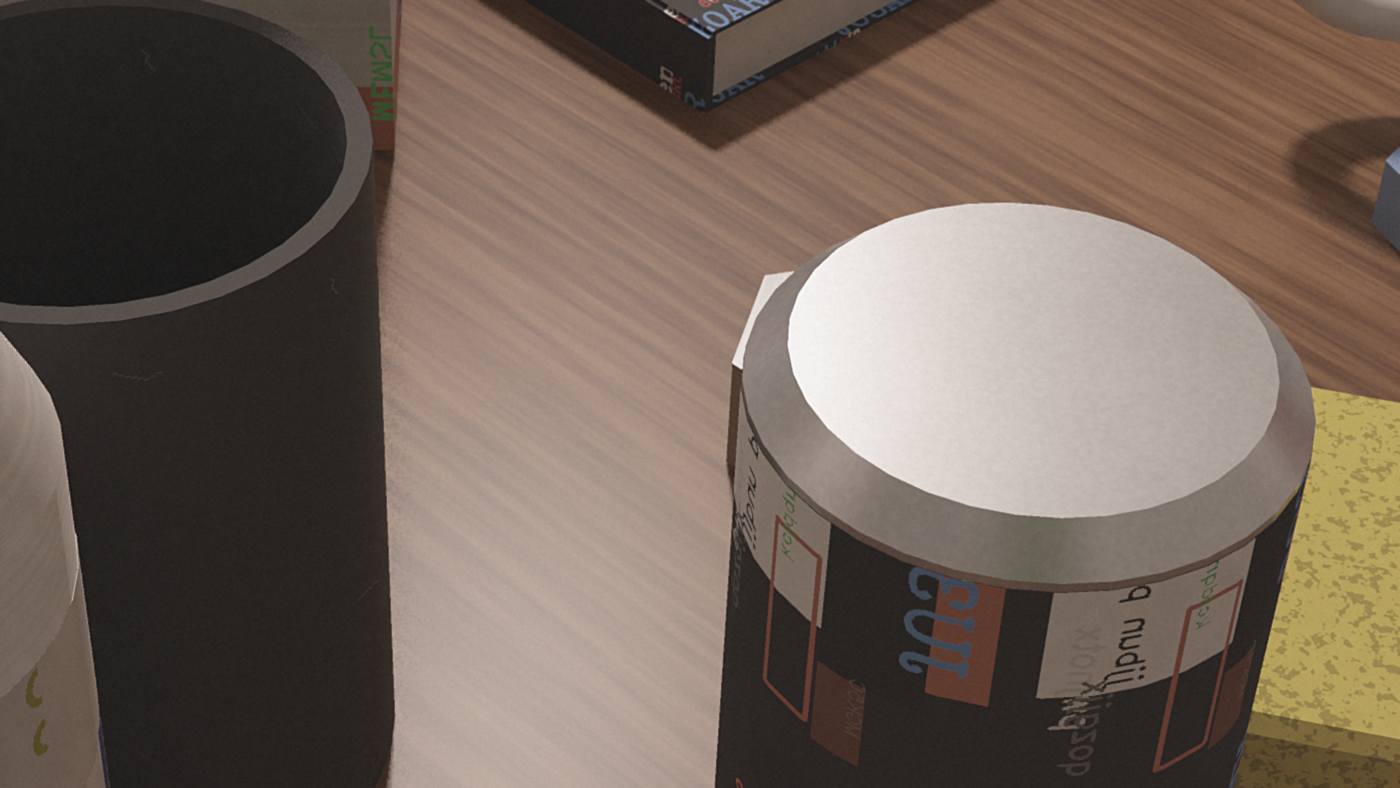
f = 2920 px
Range to the spot at pixel (275,45)?
A) 36.3 centimetres
B) 22.6 centimetres
C) 8.8 centimetres
D) 14.1 centimetres
A) 36.3 centimetres
Range to the spot at pixel (576,27)?
A) 112.5 centimetres
B) 54.4 centimetres
C) 232.9 centimetres
B) 54.4 centimetres
Range to the spot at pixel (785,611)?
A) 26.9 centimetres
B) 39.5 centimetres
A) 26.9 centimetres
Range to the spot at pixel (1272,91)?
A) 53.9 centimetres
B) 24.6 centimetres
A) 53.9 centimetres
Range to the spot at pixel (1397,566)?
A) 38.4 centimetres
B) 62.2 centimetres
A) 38.4 centimetres
Range to the spot at pixel (125,195)?
A) 38.6 centimetres
B) 16.2 centimetres
C) 59.7 centimetres
D) 25.0 centimetres
A) 38.6 centimetres
